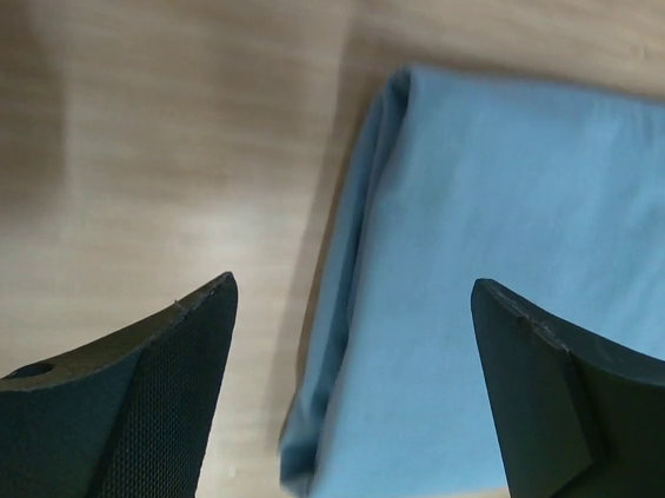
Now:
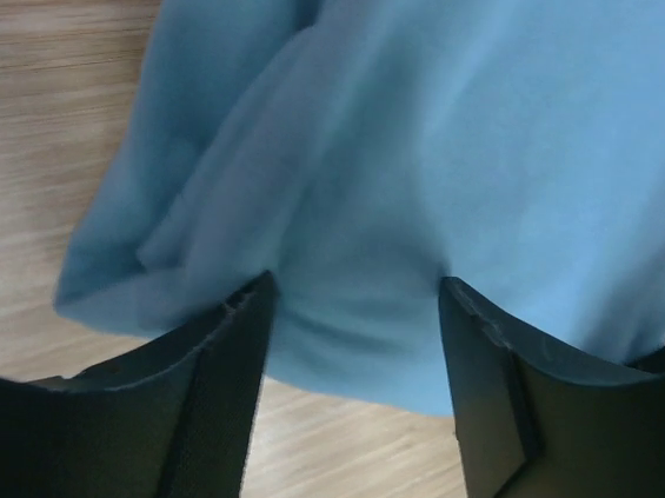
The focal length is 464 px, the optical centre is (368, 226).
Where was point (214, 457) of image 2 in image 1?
on the gripper
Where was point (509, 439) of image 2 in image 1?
on the gripper
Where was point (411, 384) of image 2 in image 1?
hidden
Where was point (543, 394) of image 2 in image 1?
on the gripper
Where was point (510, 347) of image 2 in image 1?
on the gripper
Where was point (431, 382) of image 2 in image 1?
hidden
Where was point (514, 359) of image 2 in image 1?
on the gripper
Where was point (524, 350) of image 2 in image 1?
on the gripper
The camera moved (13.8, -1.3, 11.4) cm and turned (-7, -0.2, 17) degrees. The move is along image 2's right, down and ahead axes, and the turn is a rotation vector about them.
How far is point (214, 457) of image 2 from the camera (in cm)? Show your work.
Match in image 1: it moves with the camera, so can't triangulate
Estimated depth ≈ 8.9 cm
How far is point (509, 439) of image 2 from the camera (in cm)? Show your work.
Match in image 1: it moves with the camera, so can't triangulate
Estimated depth ≈ 8.0 cm
